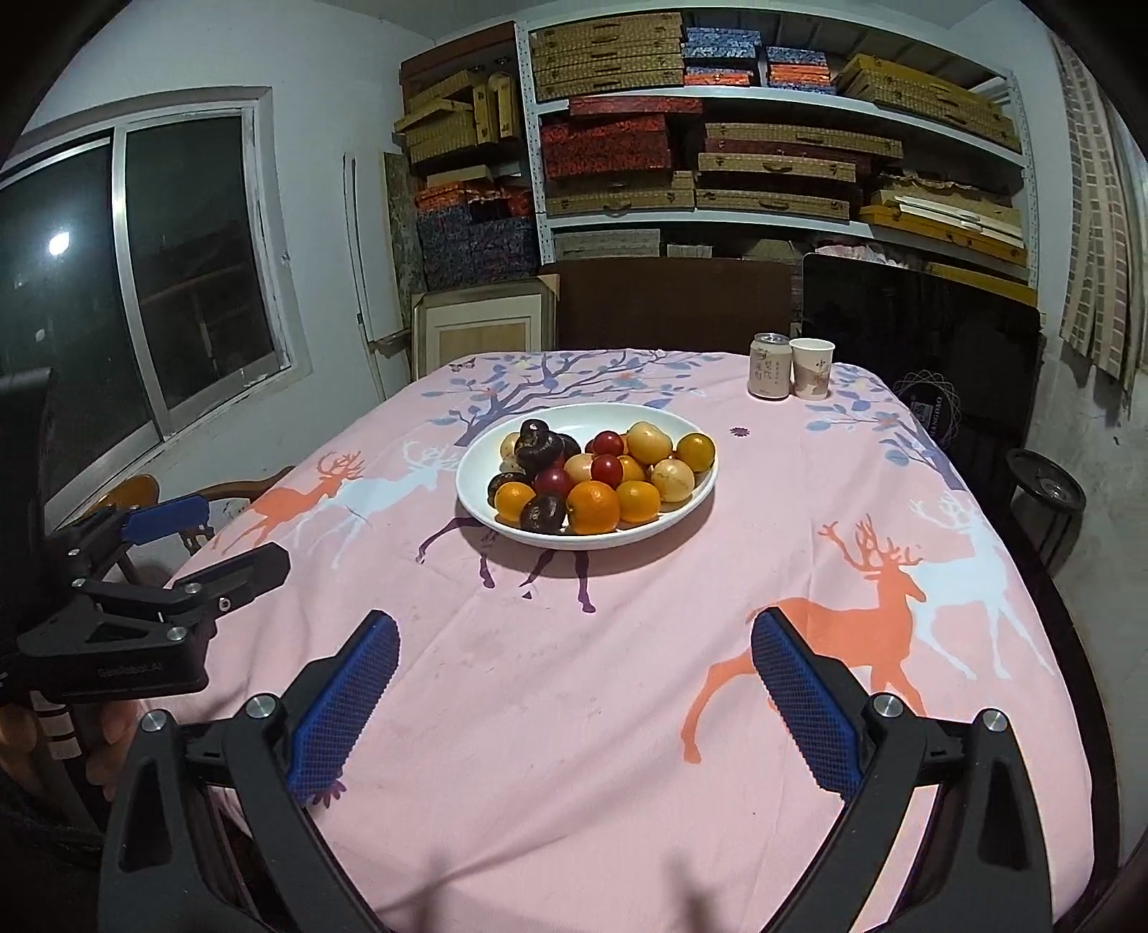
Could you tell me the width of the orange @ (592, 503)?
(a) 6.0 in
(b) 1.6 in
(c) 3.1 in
b
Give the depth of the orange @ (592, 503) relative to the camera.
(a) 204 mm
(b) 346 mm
b
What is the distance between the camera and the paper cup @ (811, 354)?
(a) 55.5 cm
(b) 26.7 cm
a
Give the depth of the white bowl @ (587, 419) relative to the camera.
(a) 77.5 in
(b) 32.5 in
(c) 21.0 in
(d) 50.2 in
c
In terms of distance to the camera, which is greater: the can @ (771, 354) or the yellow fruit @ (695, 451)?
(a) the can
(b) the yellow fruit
a
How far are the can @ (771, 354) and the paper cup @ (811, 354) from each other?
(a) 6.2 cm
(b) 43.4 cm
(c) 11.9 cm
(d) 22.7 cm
a
